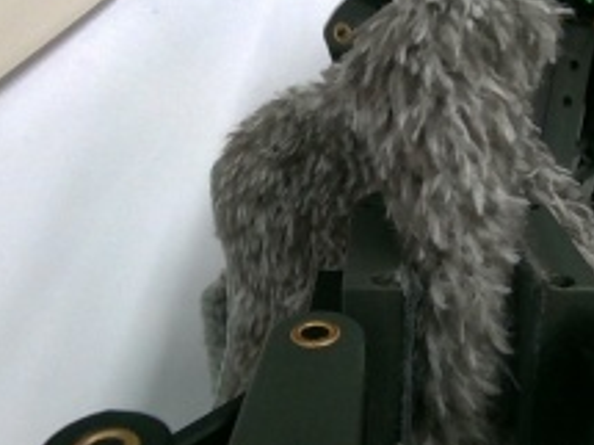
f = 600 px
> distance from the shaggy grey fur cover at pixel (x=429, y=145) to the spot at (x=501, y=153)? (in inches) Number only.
0.4
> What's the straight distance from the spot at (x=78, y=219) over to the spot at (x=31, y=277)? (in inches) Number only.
1.2
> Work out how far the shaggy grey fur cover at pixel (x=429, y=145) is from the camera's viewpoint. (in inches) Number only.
3.3
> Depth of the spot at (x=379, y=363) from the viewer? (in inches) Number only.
3.1
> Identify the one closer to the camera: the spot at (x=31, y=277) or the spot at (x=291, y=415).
spot at (x=291, y=415)
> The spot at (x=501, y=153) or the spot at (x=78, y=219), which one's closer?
spot at (x=501, y=153)
